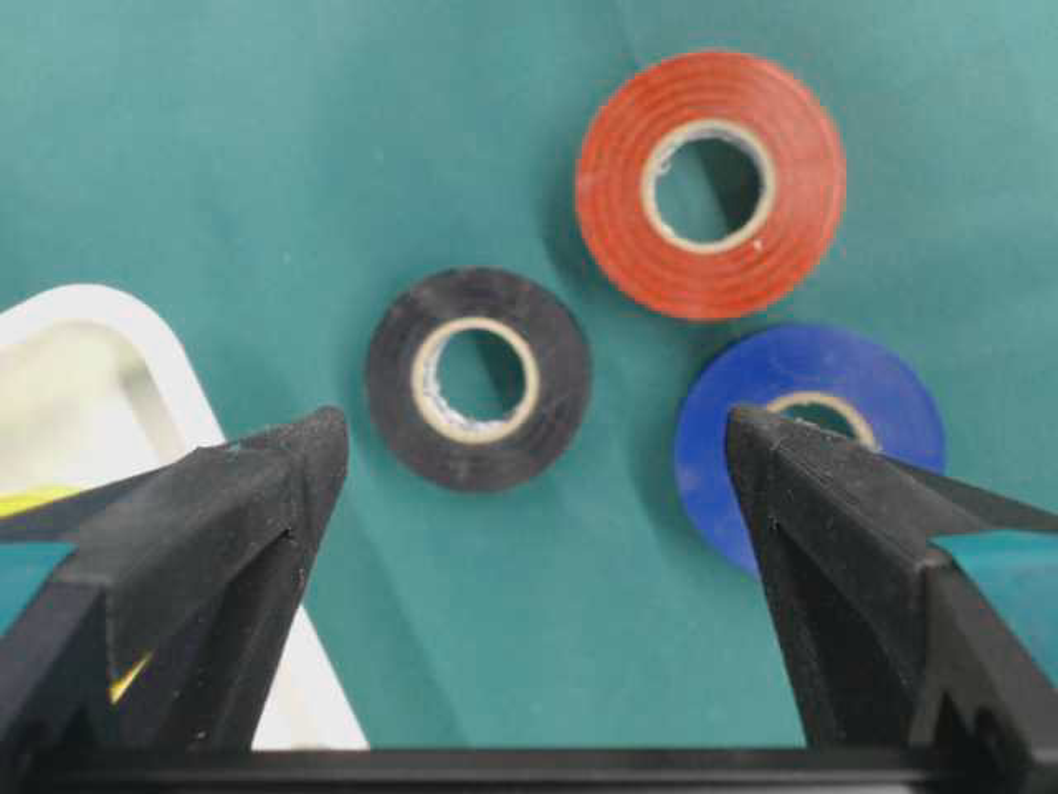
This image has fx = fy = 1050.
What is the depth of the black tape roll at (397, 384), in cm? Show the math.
Physical span ≈ 6.7 cm
Edges: (478, 267), (478, 492)
Span in the image = 492 - 267 = 225 px
Distance = focal length × physical span / span in the image = 1050 × 6.7 / 225 = 31.3 cm
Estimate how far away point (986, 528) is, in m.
0.10
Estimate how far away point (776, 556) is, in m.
0.14
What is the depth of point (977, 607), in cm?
9.0
